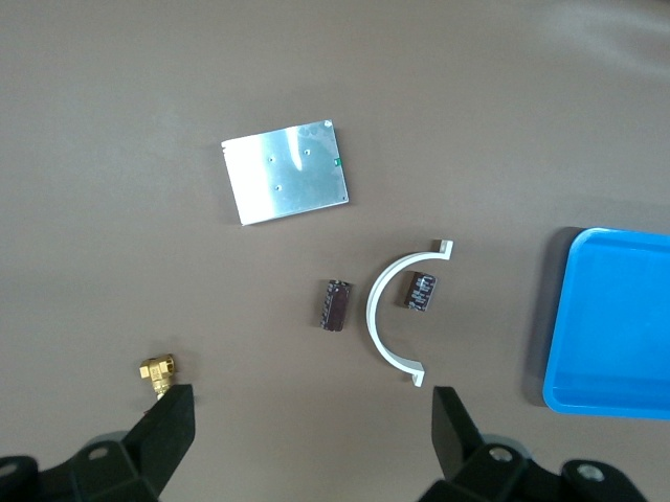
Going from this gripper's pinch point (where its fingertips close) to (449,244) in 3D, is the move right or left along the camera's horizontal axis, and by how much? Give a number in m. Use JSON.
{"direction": "right", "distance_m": 0.154}

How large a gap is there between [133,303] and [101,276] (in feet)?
0.168

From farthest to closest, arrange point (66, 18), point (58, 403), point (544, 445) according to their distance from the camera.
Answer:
point (544, 445) > point (58, 403) > point (66, 18)

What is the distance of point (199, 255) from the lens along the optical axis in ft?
1.683

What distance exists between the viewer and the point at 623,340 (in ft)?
1.943

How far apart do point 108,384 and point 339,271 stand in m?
0.333

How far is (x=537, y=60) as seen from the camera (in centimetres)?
52.8

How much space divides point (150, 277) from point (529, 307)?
0.513 metres

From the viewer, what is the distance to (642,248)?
0.574m

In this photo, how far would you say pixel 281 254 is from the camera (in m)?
0.525

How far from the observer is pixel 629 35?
1.761ft

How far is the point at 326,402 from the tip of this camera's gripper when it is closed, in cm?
41.7

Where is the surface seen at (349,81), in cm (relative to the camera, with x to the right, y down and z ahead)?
(1.3, -21.8, 50.5)

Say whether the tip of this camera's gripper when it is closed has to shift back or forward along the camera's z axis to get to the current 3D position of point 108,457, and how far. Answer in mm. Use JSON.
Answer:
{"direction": "back", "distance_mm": 61}

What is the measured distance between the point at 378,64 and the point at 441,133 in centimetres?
11.8

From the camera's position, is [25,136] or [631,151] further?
[631,151]

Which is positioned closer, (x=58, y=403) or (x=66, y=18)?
(x=66, y=18)

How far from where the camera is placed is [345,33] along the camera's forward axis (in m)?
0.497

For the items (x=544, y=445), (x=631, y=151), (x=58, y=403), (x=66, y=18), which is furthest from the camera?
(x=544, y=445)

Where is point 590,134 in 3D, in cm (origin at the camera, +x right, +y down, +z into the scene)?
(34.5, -16.6, 54.9)

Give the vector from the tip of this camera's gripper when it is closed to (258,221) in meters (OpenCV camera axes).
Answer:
(-0.085, -0.103, 0.317)

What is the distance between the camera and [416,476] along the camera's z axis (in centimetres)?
58.6

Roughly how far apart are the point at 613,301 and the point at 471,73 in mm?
383

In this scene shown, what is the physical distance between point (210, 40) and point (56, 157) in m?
0.232

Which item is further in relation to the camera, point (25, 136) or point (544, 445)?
point (544, 445)

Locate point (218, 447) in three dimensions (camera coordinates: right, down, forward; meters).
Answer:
(-0.163, 0.261, 0.548)

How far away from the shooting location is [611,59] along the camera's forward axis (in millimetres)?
538
